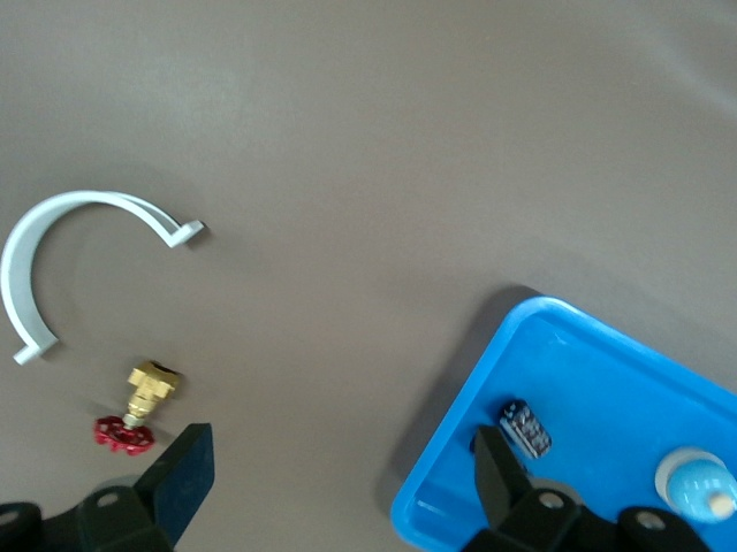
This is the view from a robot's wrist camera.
Measured from the fingertips, the white curved bracket near column 21, row 244 is 36 centimetres away.
